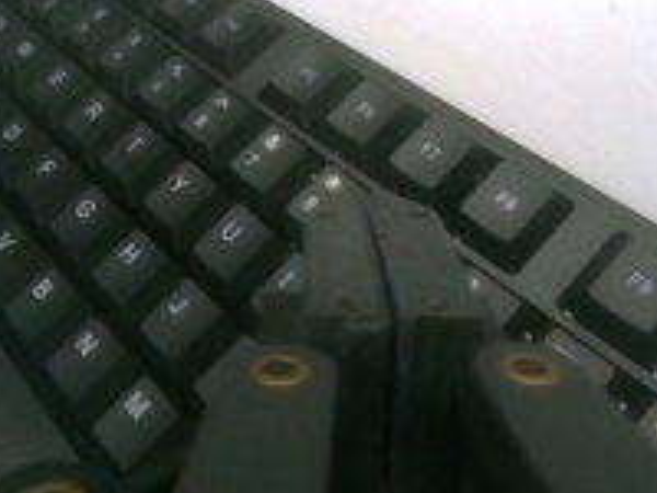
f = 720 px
- How far is the spot at 34,133 located from the keyboard @ 100,139?
- Roughly 0.8 inches in a straight line.
- What's the camera's distance to the keyboard @ 100,139?
- It's roughly 6.9 inches from the lens.
- Need depth of the spot at 116,37 from the camera.
- 7.6 inches from the camera.
- Give the depth of the spot at 162,445 relative to the camera.
- The camera is 5.2 inches from the spot at 162,445.
- Please report the distance between the lens and the spot at 284,159.
- Roughly 6.2 inches from the viewpoint.
- How long would a straight line from the spot at 422,379 to the spot at 267,123 be?
- Roughly 4.0 inches.
- distance from camera to the spot at 34,133?
- 7.1 inches from the camera.
